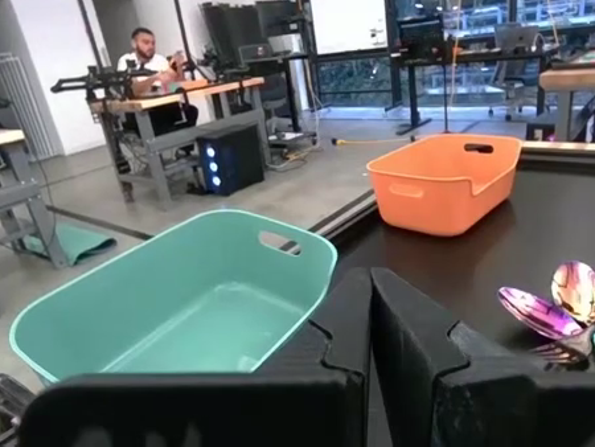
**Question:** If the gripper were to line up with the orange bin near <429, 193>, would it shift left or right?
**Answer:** right

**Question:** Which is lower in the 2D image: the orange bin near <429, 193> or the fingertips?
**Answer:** the fingertips

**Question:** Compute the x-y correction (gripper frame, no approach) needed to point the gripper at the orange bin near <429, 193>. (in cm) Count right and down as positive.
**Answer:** [10.2, 9.1]

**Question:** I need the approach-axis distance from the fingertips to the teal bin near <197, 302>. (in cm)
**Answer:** 24.9

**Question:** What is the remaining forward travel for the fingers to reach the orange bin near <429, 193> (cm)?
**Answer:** 37.3

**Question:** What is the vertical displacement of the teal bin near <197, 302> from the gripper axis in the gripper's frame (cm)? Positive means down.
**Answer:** 15.8

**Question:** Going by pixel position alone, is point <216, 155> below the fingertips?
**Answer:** no

